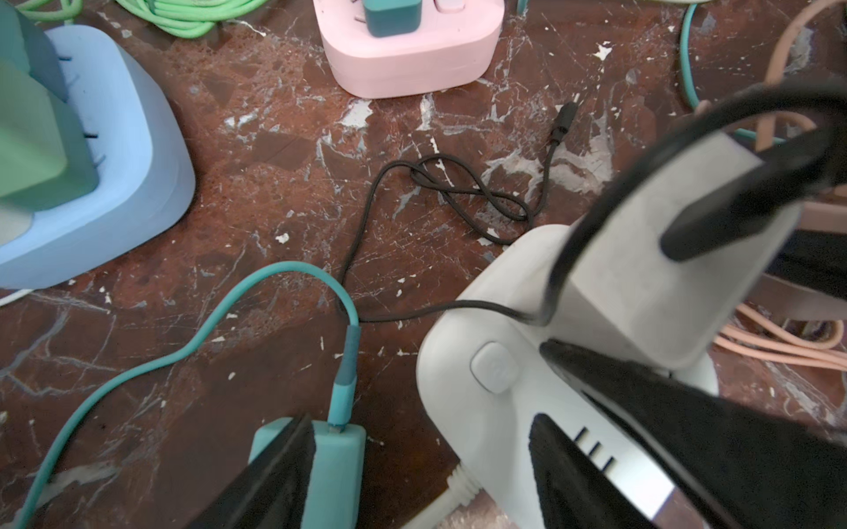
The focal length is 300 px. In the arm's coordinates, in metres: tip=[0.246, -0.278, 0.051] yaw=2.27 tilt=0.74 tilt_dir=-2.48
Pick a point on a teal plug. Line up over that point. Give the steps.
Teal plug: pixel (336, 467)
Going straight down, the gripper lands at: (415, 409)
Gap right in the picture ≈ -0.029 m
Gap up in the picture ≈ -0.015 m
Picture right, in the arm's axes = (cos(yaw), sin(yaw)) = (cos(2.27), sin(2.27)) = (-0.644, 0.765)
Picture up, in the arm's axes = (-sin(yaw), cos(yaw)) = (-0.765, -0.644)
Move = gap right · picture right + gap up · picture up = -0.029 · (-0.644, 0.765) + (-0.015) · (-0.765, -0.644) = (0.030, -0.013) m
New position = tip + move = (0.246, -0.278) + (0.030, -0.013) = (0.276, -0.291) m
Length of the move = √(0.030² + (-0.013)²) = 0.033 m
Lined up already (within 0.02 m)? 0.033 ≥ 0.02, so no
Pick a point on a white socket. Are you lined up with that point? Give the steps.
White socket: pixel (481, 412)
Going straight down, the gripper lands at: (415, 409)
Gap right in the picture ≈ 0.023 m
Gap up in the picture ≈ 0.003 m
Picture right, in the arm's axes = (cos(yaw), sin(yaw)) = (cos(2.27), sin(2.27)) = (-0.644, 0.765)
Picture up, in the arm's axes = (-sin(yaw), cos(yaw)) = (-0.765, -0.644)
Move = gap right · picture right + gap up · picture up = 0.023 · (-0.644, 0.765) + 0.003 · (-0.765, -0.644) = (-0.017, 0.016) m
New position = tip + move = (0.246, -0.278) + (-0.017, 0.016) = (0.229, -0.262) m
Length of the move = √((-0.017)² + 0.016²) = 0.023 m
Lined up (within 0.02 m)? 0.023 ≥ 0.02, so no
